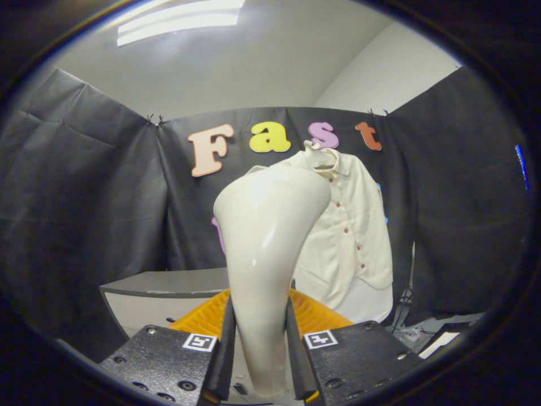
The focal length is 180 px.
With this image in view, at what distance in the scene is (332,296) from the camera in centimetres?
48.1

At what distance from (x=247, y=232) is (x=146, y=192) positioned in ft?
2.777

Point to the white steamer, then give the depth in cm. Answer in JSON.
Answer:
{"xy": [263, 237], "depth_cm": 11.0}

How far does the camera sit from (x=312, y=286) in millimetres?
481

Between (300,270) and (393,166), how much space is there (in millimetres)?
1134

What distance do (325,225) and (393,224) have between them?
2.458 ft

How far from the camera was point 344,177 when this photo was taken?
63.3cm

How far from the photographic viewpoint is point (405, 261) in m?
0.934

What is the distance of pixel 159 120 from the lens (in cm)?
97.0

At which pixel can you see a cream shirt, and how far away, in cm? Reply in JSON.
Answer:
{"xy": [353, 225], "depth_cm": 57.3}

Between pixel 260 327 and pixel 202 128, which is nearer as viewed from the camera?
pixel 260 327

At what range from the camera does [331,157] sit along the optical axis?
65.9 centimetres

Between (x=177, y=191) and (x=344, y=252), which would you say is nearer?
(x=344, y=252)

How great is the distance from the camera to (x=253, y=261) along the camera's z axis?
0.349 ft

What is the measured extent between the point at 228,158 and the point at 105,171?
0.616 m

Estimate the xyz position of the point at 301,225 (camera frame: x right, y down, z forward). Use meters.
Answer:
(0.021, 0.017, 0.119)

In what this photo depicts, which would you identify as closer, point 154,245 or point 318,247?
point 318,247

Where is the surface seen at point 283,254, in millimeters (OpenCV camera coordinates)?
(8, 36, 110)

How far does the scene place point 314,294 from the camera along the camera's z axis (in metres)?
0.472
